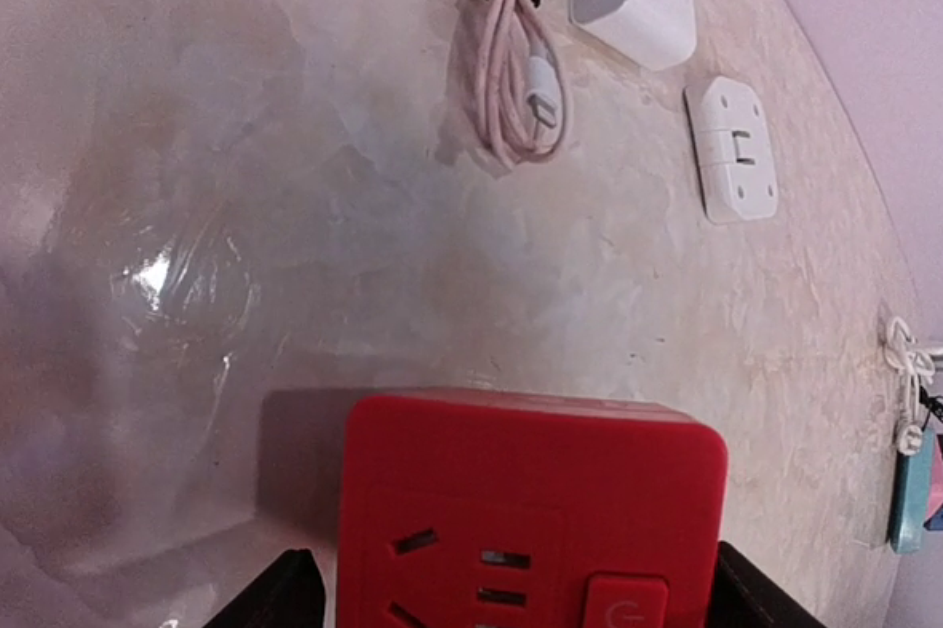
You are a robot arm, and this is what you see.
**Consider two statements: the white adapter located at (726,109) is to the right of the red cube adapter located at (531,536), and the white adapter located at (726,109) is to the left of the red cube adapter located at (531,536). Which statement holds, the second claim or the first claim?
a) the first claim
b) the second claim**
a) the first claim

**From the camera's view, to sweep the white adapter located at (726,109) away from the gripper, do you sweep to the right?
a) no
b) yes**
b) yes

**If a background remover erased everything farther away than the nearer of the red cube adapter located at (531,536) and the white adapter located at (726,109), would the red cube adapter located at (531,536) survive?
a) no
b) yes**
b) yes

